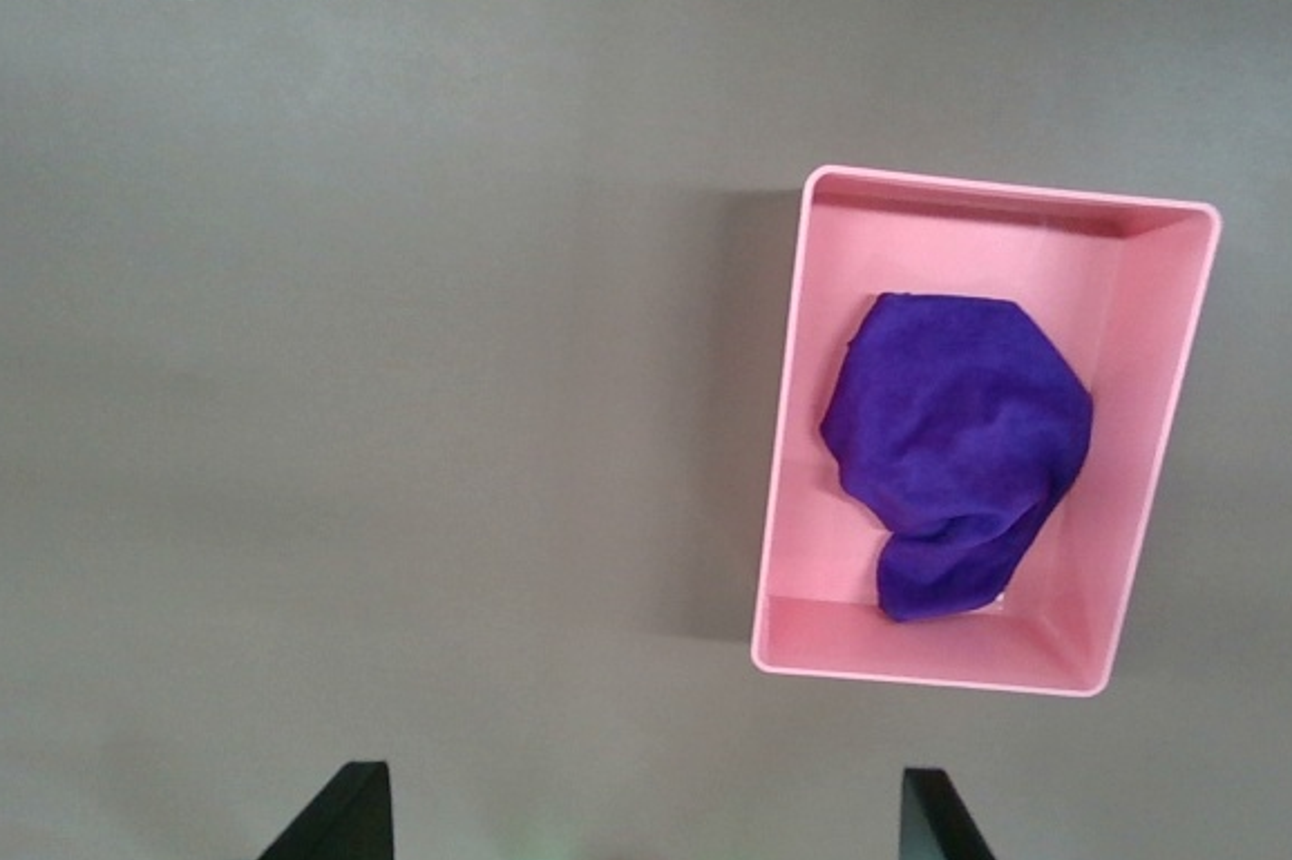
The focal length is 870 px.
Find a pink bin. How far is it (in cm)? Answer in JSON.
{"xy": [1105, 271], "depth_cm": 59.5}
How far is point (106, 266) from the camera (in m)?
0.60
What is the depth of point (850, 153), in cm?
57.5
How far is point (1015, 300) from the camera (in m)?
0.60
